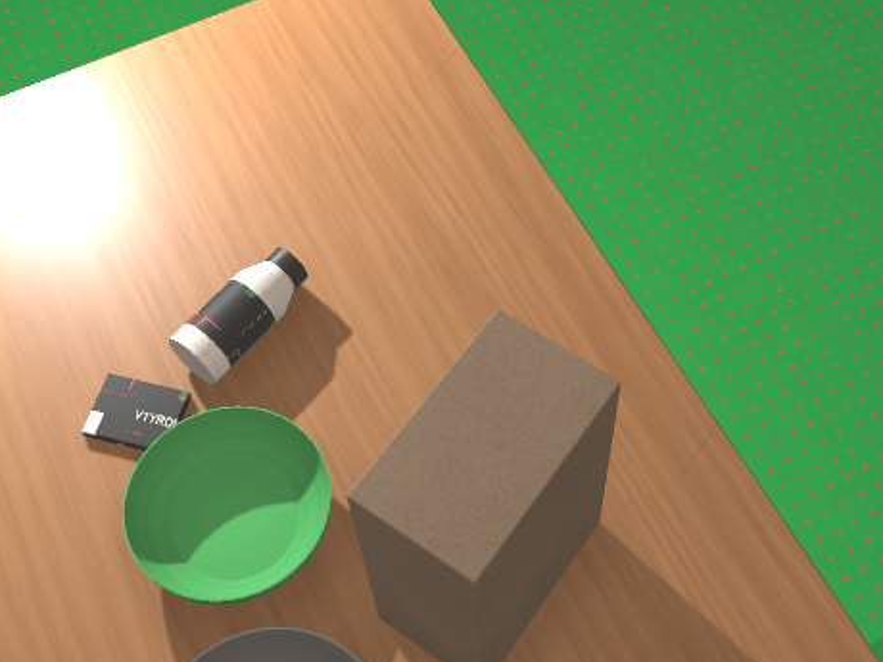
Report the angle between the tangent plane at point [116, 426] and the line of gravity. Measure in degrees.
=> 89 deg
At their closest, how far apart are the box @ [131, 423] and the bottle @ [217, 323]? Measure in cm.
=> 1.4 centimetres
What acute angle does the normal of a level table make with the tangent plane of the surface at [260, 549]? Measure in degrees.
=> 90 deg
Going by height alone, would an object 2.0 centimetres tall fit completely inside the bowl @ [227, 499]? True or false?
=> true
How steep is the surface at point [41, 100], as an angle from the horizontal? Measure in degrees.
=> 0 deg
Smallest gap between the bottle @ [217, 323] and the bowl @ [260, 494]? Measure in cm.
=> 3.2 centimetres
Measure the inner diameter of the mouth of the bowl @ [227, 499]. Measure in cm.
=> 12.8 centimetres
